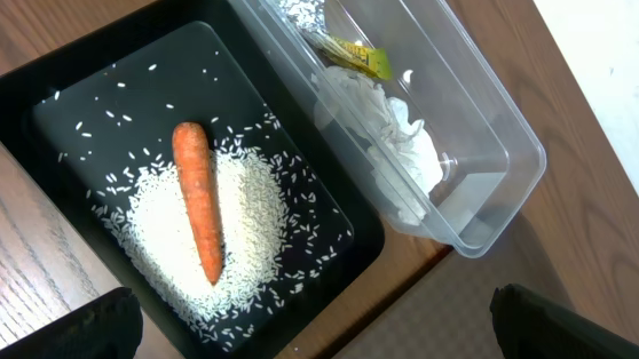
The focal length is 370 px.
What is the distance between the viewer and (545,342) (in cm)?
7.2

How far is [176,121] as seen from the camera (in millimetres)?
309

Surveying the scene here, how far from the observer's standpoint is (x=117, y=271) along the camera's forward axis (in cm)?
28.0

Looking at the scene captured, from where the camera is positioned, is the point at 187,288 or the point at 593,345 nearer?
the point at 593,345

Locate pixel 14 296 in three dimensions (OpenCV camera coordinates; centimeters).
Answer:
(-22.1, 8.5, 26.4)

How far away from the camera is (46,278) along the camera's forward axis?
0.893 feet

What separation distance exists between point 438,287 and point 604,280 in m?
0.279

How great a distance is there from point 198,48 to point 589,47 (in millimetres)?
484

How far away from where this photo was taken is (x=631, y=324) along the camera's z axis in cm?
51.9

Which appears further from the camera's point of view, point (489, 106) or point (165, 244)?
point (489, 106)

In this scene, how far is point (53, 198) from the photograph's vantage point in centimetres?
25.4

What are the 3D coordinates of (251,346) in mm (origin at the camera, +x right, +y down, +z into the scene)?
(-58, 143, 317)

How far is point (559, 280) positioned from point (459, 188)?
0.205 metres

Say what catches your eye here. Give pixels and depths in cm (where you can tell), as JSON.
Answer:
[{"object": "yellow-green packet", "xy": [352, 53], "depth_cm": 33.7}, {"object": "clear tub", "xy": [518, 152]}, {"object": "carrot", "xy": [199, 201], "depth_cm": 29.0}, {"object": "black bin", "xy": [84, 82], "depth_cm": 28.5}]

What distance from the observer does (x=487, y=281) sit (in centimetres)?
42.5

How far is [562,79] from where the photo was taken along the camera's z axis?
1.655ft

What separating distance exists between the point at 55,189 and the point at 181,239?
98 mm

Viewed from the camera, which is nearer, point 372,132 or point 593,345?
point 593,345
